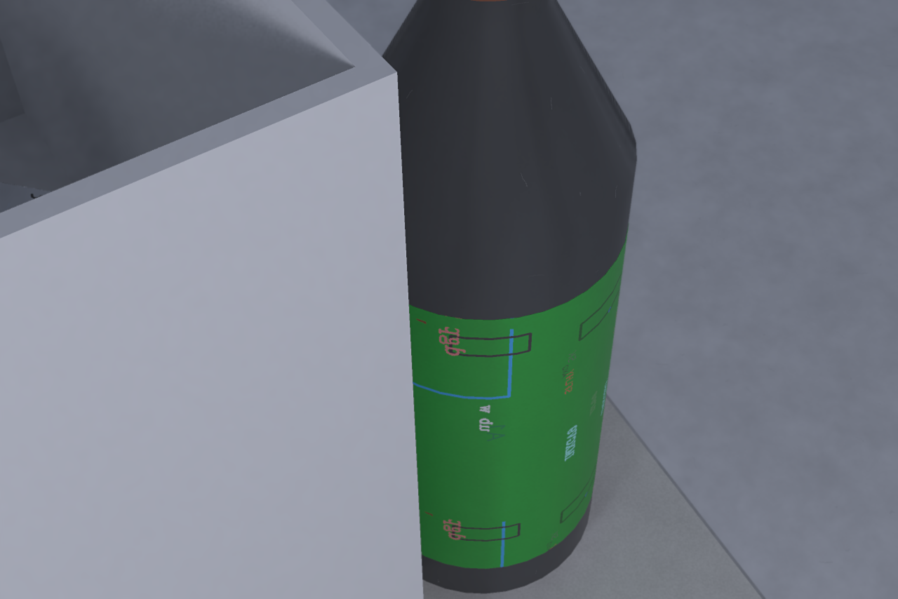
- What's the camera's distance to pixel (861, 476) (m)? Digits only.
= 1.349
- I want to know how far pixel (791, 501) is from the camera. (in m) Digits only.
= 1.331
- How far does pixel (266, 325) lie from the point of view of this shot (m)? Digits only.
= 0.228
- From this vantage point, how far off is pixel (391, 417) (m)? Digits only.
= 0.270
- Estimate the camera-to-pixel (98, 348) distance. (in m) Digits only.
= 0.208
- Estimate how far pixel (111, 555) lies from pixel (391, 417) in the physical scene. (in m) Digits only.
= 0.062
